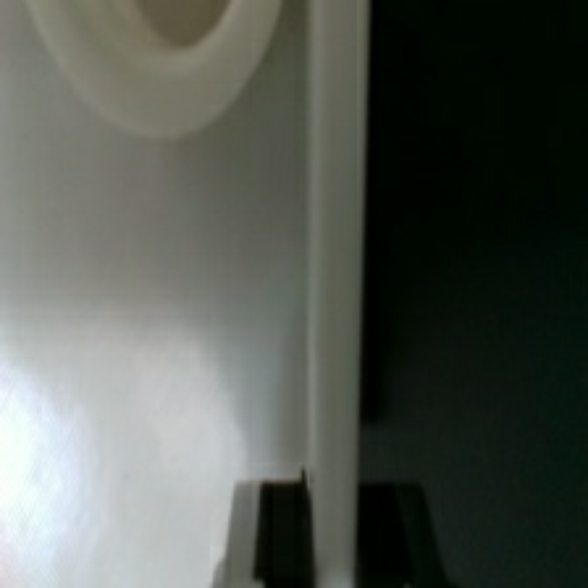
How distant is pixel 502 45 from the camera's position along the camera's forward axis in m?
0.10

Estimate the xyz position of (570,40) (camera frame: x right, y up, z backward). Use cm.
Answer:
(6.6, 3.4, -10.1)

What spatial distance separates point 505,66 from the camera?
0.335 feet

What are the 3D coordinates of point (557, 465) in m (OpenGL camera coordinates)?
(0.076, -0.029, -0.122)

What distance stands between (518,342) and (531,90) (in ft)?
0.12

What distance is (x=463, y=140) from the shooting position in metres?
0.10

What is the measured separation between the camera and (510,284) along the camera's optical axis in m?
0.11

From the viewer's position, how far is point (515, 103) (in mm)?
104

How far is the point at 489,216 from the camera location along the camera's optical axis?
10.9 centimetres

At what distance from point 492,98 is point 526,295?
3.2 cm

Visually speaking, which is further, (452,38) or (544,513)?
(544,513)

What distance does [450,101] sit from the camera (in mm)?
104

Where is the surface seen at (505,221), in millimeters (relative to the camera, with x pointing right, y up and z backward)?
(54, 10, -109)

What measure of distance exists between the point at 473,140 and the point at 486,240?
0.02m

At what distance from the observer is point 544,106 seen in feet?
0.34

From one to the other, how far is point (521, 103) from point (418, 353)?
4.4 centimetres

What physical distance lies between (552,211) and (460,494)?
5.2cm

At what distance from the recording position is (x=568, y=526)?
12.6 centimetres
